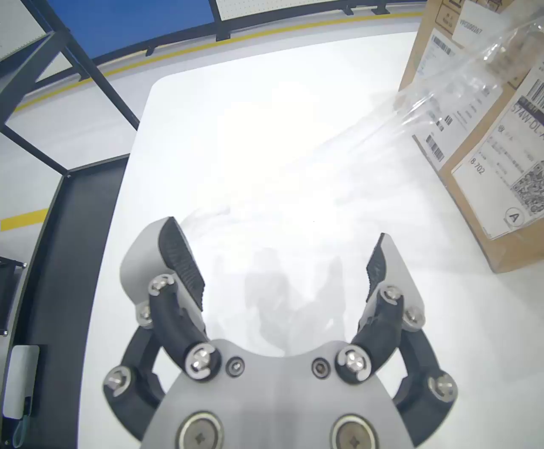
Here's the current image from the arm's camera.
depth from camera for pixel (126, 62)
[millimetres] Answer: 1816mm.
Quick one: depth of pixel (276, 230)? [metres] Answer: 0.216m.
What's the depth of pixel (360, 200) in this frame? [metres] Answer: 0.217m.
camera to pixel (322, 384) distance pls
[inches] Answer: 2.1in.
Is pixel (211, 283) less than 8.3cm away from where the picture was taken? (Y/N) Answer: N.
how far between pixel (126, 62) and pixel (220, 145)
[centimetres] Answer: 252.4cm.
